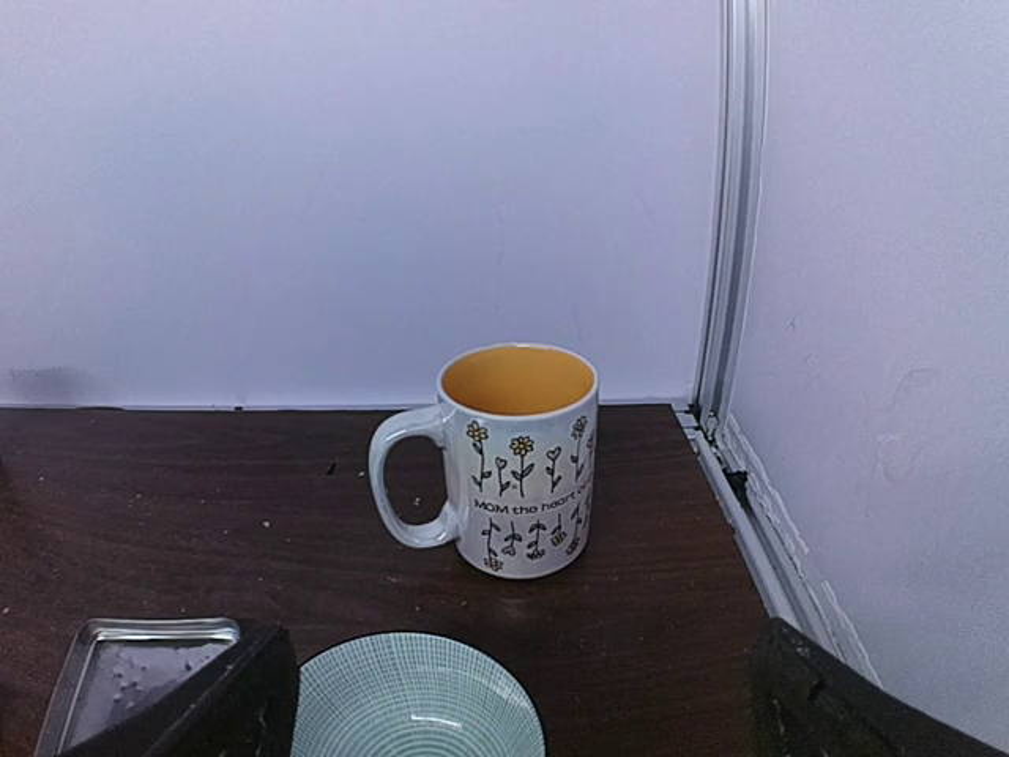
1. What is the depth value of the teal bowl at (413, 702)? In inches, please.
Around 7.9 in.
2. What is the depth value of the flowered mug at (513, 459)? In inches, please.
Around 10.2 in.
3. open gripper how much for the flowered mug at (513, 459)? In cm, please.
Around 11.9 cm.
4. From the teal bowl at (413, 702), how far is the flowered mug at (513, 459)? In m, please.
Around 0.125 m.
